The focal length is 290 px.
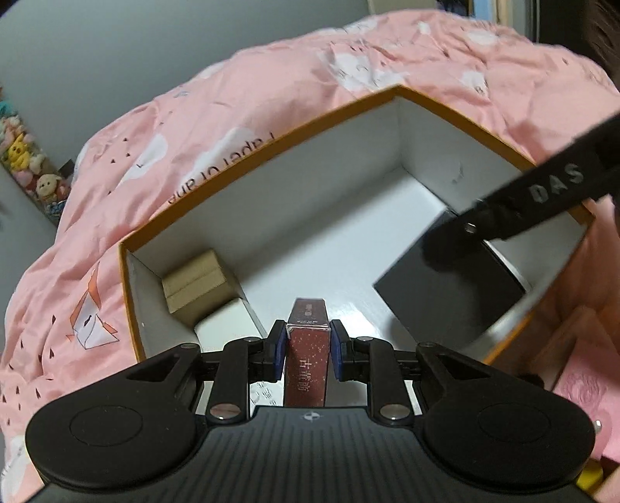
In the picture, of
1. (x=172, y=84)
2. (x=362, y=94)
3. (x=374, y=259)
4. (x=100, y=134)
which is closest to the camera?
(x=374, y=259)

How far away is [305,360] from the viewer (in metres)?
0.131

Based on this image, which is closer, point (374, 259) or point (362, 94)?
point (374, 259)

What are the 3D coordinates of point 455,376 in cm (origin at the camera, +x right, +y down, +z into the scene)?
(4.5, 3.7, 7.8)

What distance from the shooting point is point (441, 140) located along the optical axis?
235mm

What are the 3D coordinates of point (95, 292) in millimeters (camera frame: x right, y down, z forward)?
(-267, 41, 282)

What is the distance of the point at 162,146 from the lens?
0.433 metres

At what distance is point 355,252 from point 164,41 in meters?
1.798

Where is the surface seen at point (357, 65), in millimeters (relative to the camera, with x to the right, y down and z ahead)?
(91, -386, 480)

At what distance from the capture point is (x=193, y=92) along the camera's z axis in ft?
1.521

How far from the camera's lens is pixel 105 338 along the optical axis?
9.79 inches

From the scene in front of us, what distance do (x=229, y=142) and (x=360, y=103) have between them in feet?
0.665

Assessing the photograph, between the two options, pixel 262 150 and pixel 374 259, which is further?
pixel 374 259

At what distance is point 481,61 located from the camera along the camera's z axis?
0.444 m

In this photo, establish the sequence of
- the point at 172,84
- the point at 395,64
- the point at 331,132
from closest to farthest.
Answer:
the point at 331,132 → the point at 395,64 → the point at 172,84

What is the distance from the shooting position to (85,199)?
429mm

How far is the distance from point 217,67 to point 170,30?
38.81 inches

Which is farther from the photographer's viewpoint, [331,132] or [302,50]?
[302,50]

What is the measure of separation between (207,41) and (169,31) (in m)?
0.259

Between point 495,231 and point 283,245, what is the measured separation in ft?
0.734

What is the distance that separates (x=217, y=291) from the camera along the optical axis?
0.232 meters

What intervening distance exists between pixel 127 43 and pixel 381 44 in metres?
1.487

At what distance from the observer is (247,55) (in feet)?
1.481
